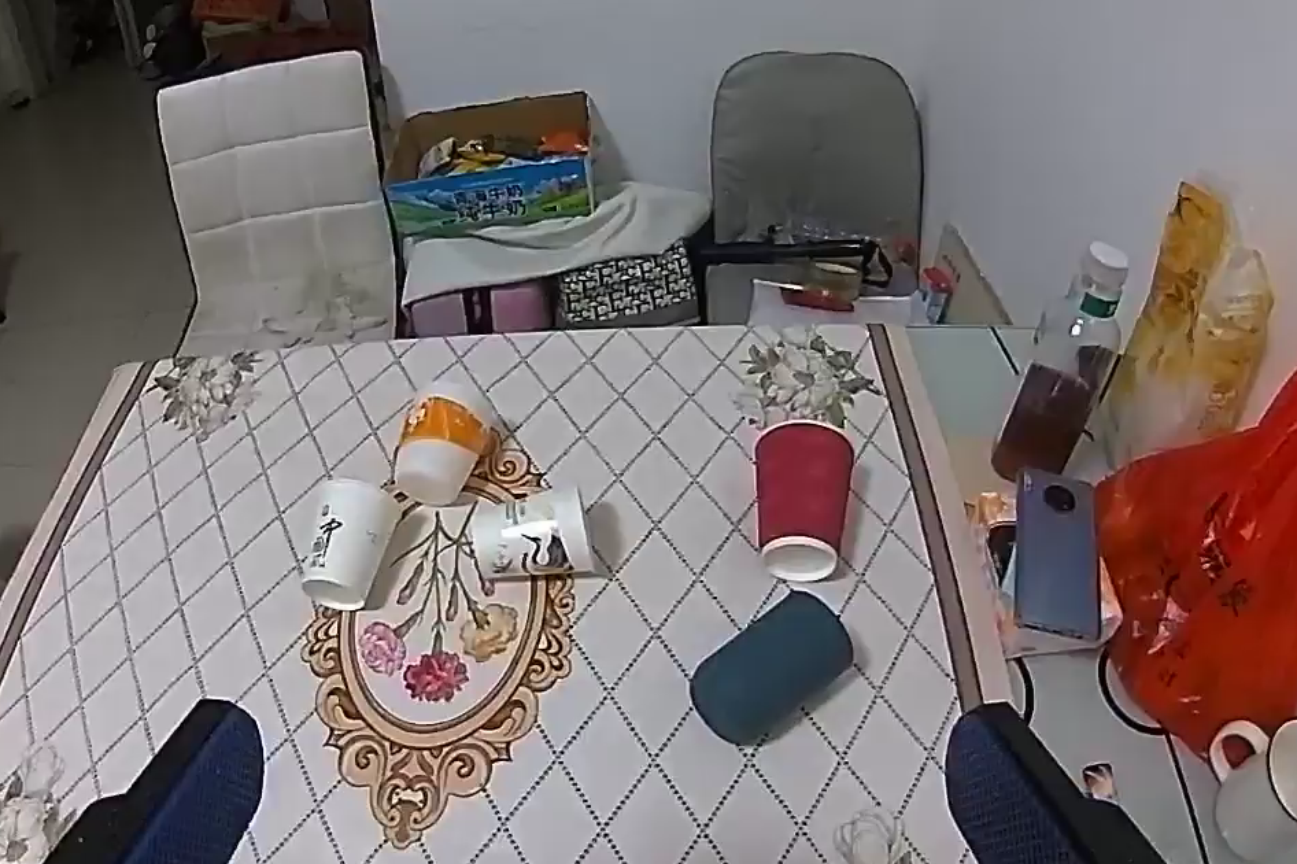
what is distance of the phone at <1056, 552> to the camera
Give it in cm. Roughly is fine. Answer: 59 centimeters
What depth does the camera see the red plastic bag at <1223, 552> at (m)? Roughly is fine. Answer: 0.48 meters
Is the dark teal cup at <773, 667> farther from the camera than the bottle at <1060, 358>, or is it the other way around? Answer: the bottle
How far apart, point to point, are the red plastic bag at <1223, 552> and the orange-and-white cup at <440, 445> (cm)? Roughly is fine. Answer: 62 centimeters
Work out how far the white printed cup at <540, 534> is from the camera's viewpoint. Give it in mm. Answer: 634 millimeters
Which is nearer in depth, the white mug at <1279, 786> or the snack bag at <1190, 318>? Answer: the white mug
